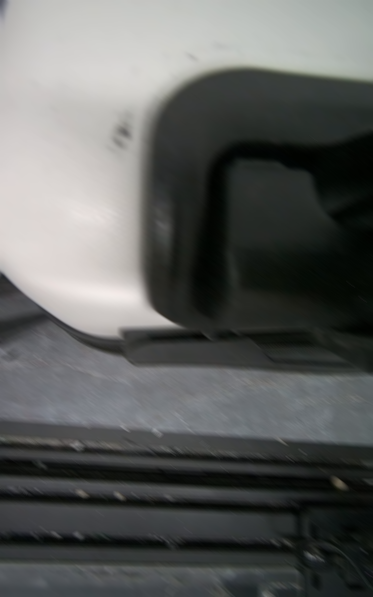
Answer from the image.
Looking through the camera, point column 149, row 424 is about 25.8 cm away.
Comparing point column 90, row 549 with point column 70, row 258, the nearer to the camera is point column 70, row 258.
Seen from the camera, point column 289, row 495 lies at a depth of 26.0 cm.
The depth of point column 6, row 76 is 6.2 cm.
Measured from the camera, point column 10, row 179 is 6.1 cm away.
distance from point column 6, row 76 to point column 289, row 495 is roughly 35.2 cm
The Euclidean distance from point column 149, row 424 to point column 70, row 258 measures 23.8 cm.
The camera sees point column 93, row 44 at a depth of 6.0 cm.
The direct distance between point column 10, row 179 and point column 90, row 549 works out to 30.0 cm.
